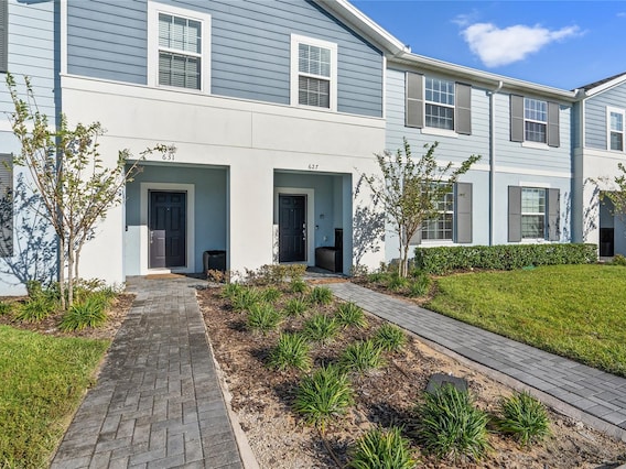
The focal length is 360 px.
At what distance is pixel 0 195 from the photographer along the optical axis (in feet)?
21.5

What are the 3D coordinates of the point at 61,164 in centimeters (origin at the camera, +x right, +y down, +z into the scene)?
(-394, -109, 556)

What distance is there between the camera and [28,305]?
17.7 ft

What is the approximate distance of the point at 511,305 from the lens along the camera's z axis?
6.35 m

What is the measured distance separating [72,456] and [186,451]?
75 cm

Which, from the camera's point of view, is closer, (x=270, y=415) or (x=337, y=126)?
(x=270, y=415)

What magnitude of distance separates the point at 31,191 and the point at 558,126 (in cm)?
1522

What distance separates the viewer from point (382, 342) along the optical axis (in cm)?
430

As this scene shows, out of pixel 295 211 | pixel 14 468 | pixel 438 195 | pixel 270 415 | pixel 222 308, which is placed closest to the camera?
pixel 14 468

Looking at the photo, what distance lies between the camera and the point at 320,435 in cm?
267

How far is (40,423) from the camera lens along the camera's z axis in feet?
8.82

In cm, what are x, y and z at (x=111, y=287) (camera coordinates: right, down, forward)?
(-397, 105, 702)

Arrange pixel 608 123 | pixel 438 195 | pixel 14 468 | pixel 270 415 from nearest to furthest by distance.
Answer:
pixel 14 468 → pixel 270 415 → pixel 438 195 → pixel 608 123

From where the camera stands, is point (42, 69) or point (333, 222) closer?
point (42, 69)

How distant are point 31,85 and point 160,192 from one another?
348 centimetres

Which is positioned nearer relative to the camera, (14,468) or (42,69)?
(14,468)

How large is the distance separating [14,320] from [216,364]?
142 inches

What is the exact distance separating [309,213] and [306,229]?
517 millimetres

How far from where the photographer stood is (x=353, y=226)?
926cm

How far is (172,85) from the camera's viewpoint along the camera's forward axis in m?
7.59

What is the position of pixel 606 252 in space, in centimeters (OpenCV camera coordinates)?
(1173, 73, 1434)

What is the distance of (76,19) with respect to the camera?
6.80 m

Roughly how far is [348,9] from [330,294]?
6.92 meters
